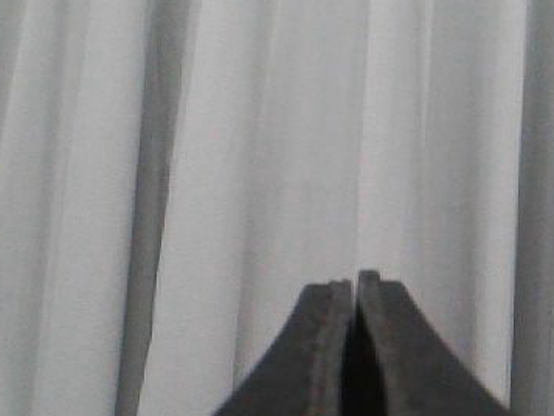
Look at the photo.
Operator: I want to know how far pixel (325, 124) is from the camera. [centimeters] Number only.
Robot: 74.1
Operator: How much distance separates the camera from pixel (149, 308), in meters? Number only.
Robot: 0.726
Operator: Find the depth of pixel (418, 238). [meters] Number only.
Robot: 0.699
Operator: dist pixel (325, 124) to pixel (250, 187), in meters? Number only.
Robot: 0.095
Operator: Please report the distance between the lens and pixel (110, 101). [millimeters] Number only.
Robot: 724
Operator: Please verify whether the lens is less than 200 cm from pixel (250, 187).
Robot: yep
